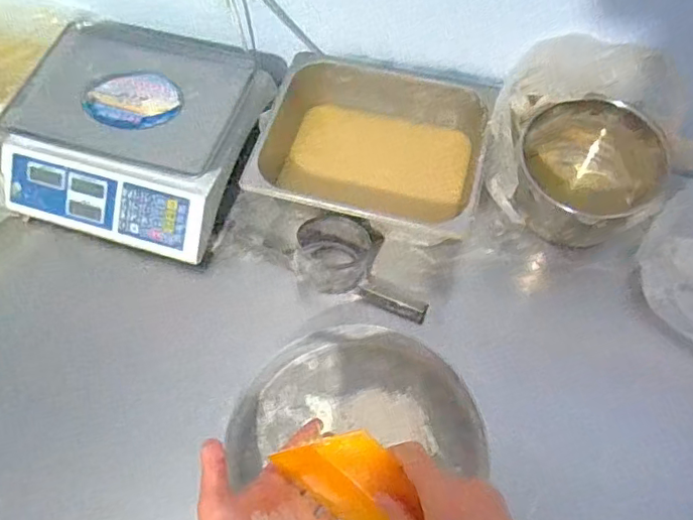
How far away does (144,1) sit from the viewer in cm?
103.7

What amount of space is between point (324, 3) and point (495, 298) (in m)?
0.515

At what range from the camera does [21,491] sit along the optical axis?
2.351 ft

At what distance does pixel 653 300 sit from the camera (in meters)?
0.772

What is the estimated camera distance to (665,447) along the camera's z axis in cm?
75.6

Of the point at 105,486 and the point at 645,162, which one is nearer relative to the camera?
the point at 105,486

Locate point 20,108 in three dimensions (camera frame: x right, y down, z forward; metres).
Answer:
(-0.482, -0.224, 0.834)

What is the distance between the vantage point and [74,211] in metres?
0.835

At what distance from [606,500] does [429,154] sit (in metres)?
0.546

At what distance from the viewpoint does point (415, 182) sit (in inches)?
34.44

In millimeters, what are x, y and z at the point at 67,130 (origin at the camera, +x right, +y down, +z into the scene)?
(-408, -189, 825)

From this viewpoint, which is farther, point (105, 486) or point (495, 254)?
point (495, 254)

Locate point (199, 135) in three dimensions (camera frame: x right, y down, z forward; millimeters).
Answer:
(-210, -178, 808)

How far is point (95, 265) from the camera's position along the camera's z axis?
0.867m

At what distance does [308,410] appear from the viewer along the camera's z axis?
730 mm

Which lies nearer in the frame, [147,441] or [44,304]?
[147,441]

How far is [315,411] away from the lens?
720mm

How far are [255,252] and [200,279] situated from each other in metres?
0.089

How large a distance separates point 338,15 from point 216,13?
11.08 inches

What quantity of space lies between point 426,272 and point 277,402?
287mm

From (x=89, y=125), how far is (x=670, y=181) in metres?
0.848
